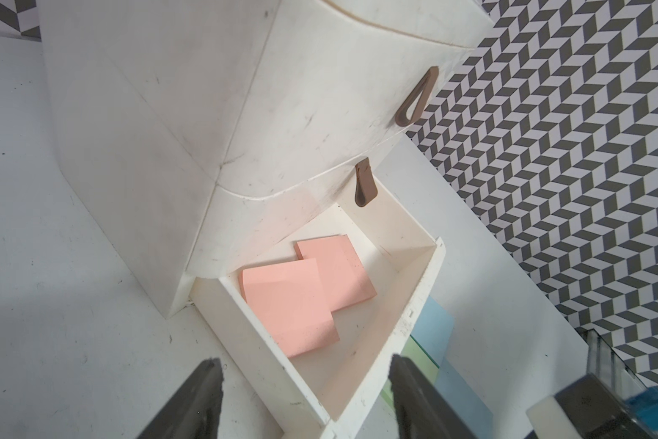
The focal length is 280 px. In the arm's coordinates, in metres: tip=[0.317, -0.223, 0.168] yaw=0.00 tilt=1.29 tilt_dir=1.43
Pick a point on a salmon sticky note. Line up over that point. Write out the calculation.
Salmon sticky note: pixel (282, 289)
Where the gripper would land: (193, 433)
Offset right in the picture ≈ 0.059 m
Offset up in the picture ≈ 0.106 m
Picture right, in the arm's axes = (cos(yaw), sin(yaw)) = (cos(0.00), sin(0.00)) = (1.000, 0.000)
Picture up, in the arm's axes = (-sin(yaw), cos(yaw)) = (0.000, 1.000)
Move = offset right * picture right + offset up * picture up = 0.059 * (1.000, 0.000) + 0.106 * (0.000, 1.000) = (0.059, 0.106) m
Goal = tip + move = (0.317, -0.223) + (0.059, 0.106) = (0.376, -0.117) m
Distance to move = sqrt(0.059^2 + 0.106^2) = 0.121 m
Lined up before the move (within 0.02 m)? 0.121 >= 0.02, so no
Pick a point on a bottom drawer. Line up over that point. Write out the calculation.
Bottom drawer: pixel (401, 258)
Where the gripper would land: (193, 433)
Offset right in the picture ≈ 0.213 m
Offset up in the picture ≈ 0.175 m
Picture right, in the arm's axes = (cos(yaw), sin(yaw)) = (cos(0.00), sin(0.00)) = (1.000, 0.000)
Picture up, in the arm's axes = (-sin(yaw), cos(yaw)) = (0.000, 1.000)
Move = offset right * picture right + offset up * picture up = 0.213 * (1.000, 0.000) + 0.175 * (0.000, 1.000) = (0.213, 0.175) m
Goal = tip + move = (0.317, -0.223) + (0.213, 0.175) = (0.530, -0.048) m
Distance to move = sqrt(0.213^2 + 0.175^2) = 0.276 m
Lined up before the move (within 0.02 m)? 0.276 >= 0.02, so no
